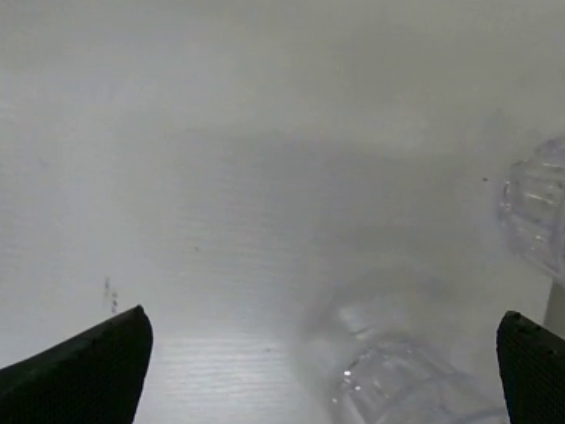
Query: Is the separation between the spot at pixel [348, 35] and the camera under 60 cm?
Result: Yes
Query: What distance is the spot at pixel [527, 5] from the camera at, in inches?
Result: 11.3 in
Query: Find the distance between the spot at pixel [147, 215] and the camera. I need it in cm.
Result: 26.4 cm
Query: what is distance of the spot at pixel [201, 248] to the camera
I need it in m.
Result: 0.272 m
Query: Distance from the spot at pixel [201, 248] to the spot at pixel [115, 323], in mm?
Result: 137 mm
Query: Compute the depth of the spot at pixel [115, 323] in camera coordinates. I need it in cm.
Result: 13.5 cm
